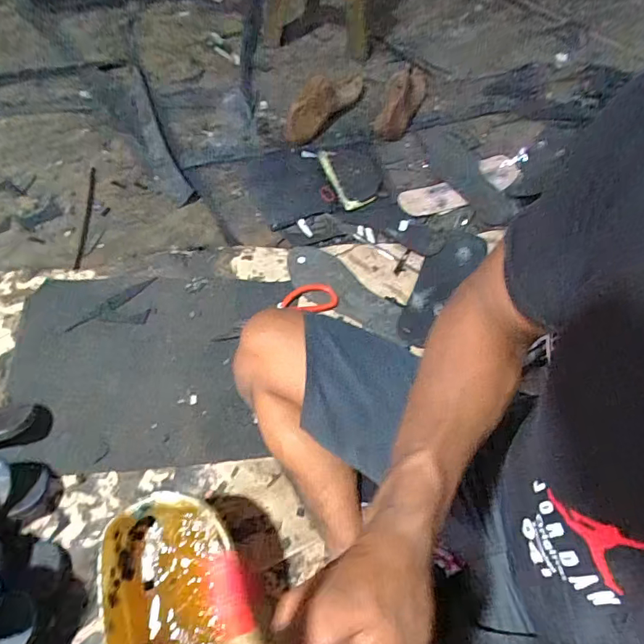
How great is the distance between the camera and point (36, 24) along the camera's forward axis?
1.10 m

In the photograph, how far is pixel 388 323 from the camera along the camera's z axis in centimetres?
72.0

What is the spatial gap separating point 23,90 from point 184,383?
2.614 ft

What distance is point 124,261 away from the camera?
0.75 meters

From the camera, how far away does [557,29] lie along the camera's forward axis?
43.86 inches

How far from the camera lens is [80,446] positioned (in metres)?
0.61

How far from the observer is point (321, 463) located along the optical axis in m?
0.52

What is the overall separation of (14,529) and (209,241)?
490 millimetres

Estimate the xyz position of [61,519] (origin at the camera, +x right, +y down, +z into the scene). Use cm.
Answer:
(-32.6, 24.7, 57.1)

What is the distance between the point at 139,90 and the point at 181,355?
65.1 centimetres

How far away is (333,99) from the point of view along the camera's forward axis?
0.91m

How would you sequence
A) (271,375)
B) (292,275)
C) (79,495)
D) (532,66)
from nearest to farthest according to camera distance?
(271,375)
(79,495)
(292,275)
(532,66)

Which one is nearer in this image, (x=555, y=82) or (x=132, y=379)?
(x=132, y=379)

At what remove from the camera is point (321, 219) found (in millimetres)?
823

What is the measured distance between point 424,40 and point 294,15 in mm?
314

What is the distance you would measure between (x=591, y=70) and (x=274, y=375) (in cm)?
106.9

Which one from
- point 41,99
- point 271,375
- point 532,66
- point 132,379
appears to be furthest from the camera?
point 532,66

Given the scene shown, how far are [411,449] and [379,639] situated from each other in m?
0.12

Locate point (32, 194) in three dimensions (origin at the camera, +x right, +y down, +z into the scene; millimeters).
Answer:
(-513, -226, 808)

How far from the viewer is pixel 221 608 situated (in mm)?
507

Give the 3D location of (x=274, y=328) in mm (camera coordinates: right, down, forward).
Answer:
(-56, 8, 540)

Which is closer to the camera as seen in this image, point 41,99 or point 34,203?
point 34,203

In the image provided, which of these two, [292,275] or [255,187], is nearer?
[292,275]
